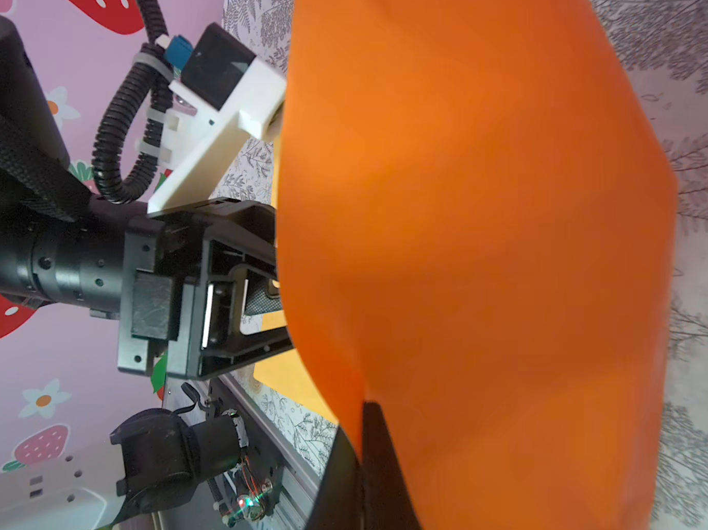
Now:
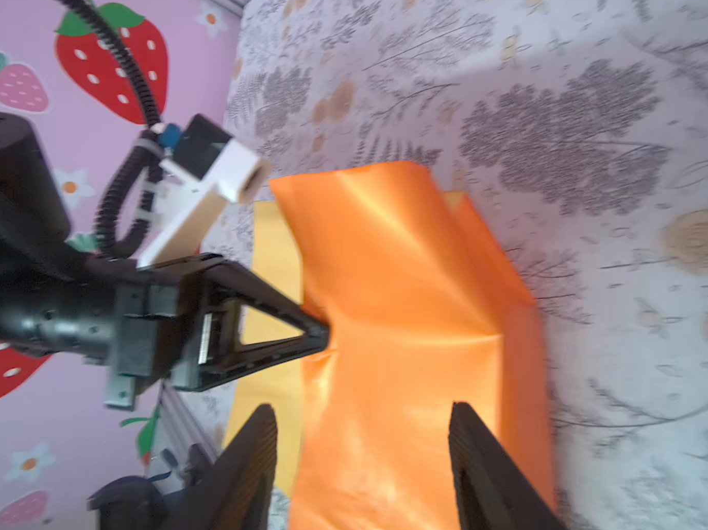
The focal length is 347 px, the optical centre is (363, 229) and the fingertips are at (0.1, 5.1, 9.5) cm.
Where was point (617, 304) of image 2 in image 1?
out of view
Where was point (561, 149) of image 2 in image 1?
[704, 7]
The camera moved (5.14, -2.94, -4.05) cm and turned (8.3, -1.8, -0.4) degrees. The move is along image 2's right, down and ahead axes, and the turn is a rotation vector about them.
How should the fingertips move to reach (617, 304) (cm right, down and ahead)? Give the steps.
In image 1: out of view, so can't triangulate
Depth by eye: about 19.0 cm
Right of the camera: about 13.9 cm
Down from the camera: about 3.9 cm
From the fingertips = (right, down, depth) - fingertips = (13.9, 3.9, 19.0) - (0.1, 5.1, 9.5) = (13.8, -1.2, 9.5) cm
Between the fingers? no
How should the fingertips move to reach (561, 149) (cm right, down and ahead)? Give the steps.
In image 1: (704, 7)
Lens distortion: small
Without the rotation = (704, 7) rotated by (-8.3, 1.8, 0.4) degrees = (700, 69)
Shift in x = 700 - 561 = 139 px
Pixels from centre = 700 - 363 = 337 px
Depth = (focal length * move right - pixels from centre * move ahead) / shift = (347 * 5.14 - 337 * (-4.05)) / 139 = (1783.58 - (-1364.85)) / 139 = 3148.43 / 139 = 22.7 cm
Right of the camera: about 13.0 cm
Down from the camera: about -4.9 cm
From the fingertips = (right, down, depth) - fingertips = (13.0, -4.9, 22.7) - (0.1, 5.1, 9.5) = (12.9, -10.0, 13.2) cm
Between the fingers? no
